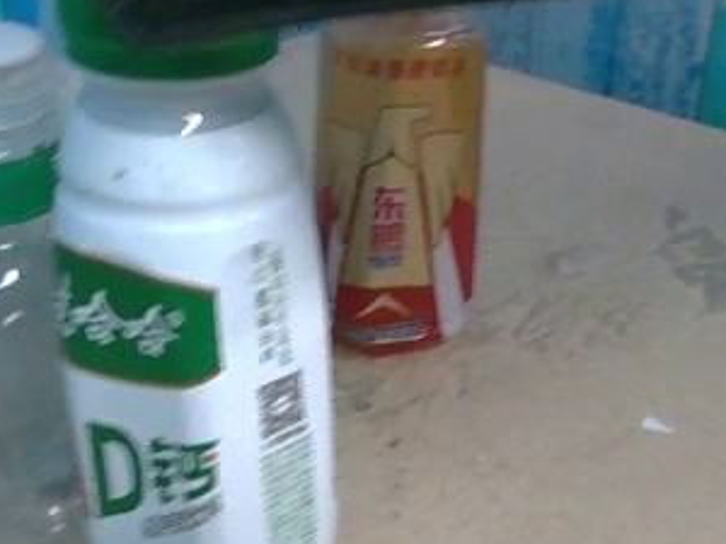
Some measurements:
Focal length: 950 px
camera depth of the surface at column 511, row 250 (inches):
19.8
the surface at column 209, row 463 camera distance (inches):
7.9
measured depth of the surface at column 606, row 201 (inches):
22.0
